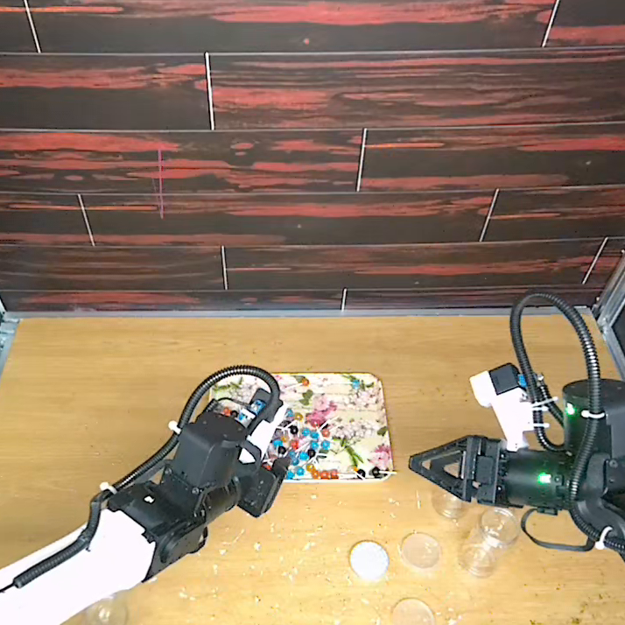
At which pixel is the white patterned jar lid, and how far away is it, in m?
(369, 562), 0.907 m
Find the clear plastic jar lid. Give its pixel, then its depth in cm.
(420, 551), 92.6 cm
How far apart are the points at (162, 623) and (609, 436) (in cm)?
60.9
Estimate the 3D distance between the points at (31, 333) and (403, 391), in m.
0.693
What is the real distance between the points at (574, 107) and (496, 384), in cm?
51.4
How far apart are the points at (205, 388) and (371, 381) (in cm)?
53.9
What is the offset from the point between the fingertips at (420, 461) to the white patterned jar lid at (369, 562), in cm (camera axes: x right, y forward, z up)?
-2.8, 18.4, -16.7
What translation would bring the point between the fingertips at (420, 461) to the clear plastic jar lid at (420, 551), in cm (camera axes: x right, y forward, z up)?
4.8, 20.3, -15.7
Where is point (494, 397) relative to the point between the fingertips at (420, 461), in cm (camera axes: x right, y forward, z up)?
6.3, -5.8, 7.4
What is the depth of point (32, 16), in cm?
82.8
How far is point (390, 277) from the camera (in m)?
1.177
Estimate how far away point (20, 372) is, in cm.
114.4
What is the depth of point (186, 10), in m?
0.816
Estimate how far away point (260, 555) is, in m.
0.924
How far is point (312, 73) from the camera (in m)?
0.879
